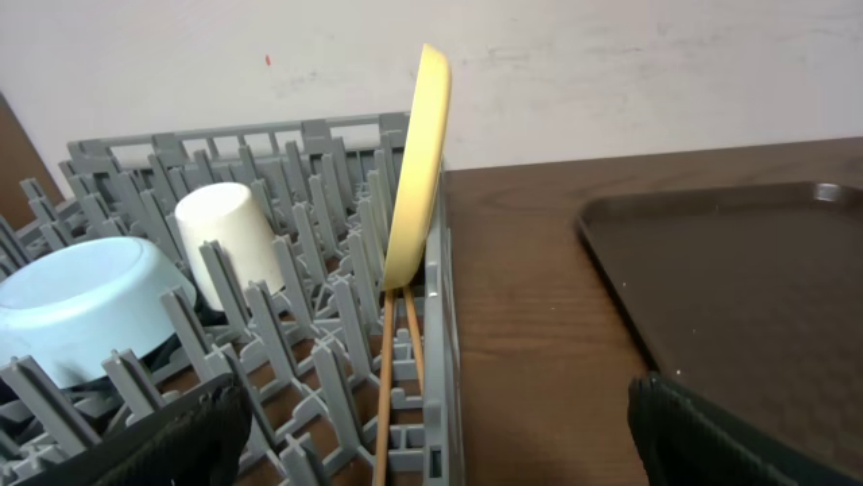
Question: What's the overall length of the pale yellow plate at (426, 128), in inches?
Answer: ~6.0in

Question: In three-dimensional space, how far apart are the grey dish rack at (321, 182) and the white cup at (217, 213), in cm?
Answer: ~10.3cm

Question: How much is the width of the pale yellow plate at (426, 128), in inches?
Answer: ~0.8in

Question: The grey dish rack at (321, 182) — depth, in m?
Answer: ~0.399m

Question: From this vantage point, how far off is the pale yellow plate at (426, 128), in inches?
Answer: ~9.8in

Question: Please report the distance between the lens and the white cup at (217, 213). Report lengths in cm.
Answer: ~32.0cm

